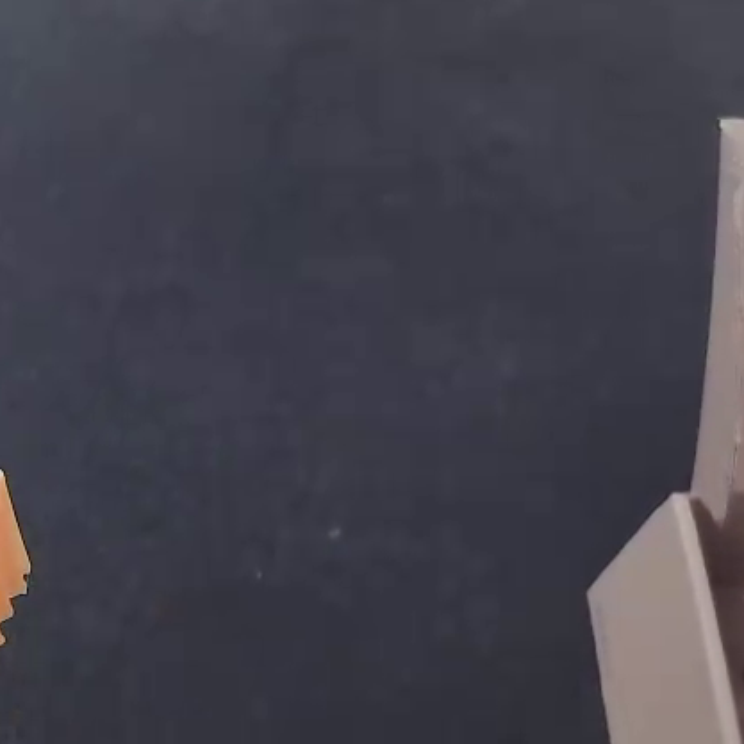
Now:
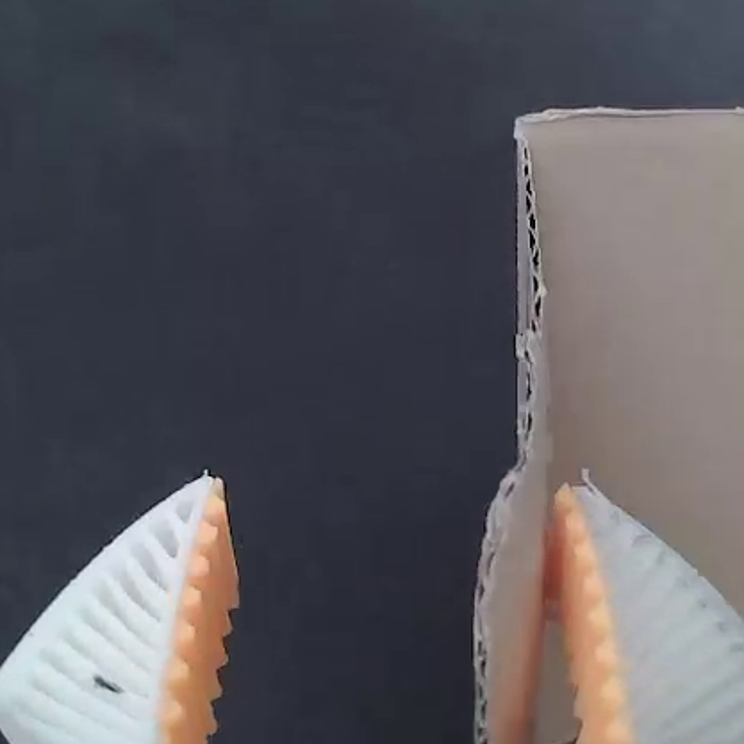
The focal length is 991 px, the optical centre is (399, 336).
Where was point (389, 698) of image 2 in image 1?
[616, 513]
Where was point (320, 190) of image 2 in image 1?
[604, 190]
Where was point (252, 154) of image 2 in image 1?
[558, 159]
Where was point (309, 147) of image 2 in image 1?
[598, 160]
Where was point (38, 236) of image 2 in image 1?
[406, 189]
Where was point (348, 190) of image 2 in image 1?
[624, 193]
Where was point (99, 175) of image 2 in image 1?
[450, 156]
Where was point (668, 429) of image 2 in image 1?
out of view
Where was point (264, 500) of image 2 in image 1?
[552, 377]
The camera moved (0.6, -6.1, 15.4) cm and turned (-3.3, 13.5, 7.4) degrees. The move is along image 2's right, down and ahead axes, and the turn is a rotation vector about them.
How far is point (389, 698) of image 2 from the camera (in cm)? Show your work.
Same point in image 1: (616, 513)
Lens distortion: too large to triangulate
Estimated depth ≈ 27.6 cm
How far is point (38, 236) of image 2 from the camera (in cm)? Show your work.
Same point in image 1: (406, 189)
Lens distortion: too large to triangulate
Estimated depth ≈ 33.9 cm
